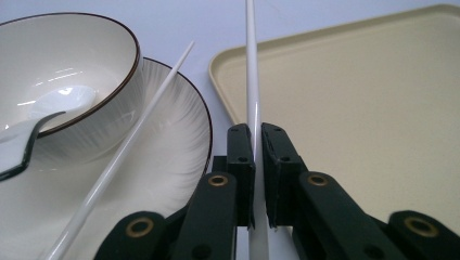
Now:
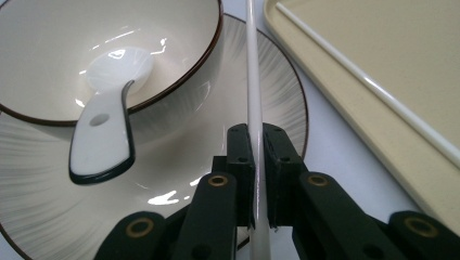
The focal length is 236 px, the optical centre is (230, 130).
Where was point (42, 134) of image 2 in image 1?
out of view
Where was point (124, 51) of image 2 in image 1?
[71, 89]
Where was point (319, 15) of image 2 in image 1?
[260, 75]
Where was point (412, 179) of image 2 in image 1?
hidden
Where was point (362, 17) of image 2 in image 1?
[297, 81]
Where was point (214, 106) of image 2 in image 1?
[142, 144]
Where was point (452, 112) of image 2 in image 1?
[357, 173]
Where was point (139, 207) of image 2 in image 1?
[42, 232]
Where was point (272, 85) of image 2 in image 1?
[194, 131]
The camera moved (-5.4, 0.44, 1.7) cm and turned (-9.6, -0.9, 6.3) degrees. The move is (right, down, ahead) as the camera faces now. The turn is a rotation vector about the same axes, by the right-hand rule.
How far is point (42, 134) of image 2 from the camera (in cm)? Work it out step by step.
Same point in image 1: out of view, so can't triangulate
Depth by eye: about 15.2 cm
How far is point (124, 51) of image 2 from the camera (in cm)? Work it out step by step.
Same point in image 1: (71, 89)
Lens distortion: small
With the camera's turn undone = (71, 89) rotated by (9.6, 0.9, -6.3) degrees = (65, 66)
Disparity in x = 65 - 124 = -59 px
Pixels from centre = 65 - 230 = -165 px
Depth = (focal length * move right - pixels from centre * move ahead) / disparity = (236 * (-5.4) - (-165) * 1.7) / (-59) = (-1274.4 - (-280.5)) / (-59) = -993.9 / (-59) = 16.8 cm
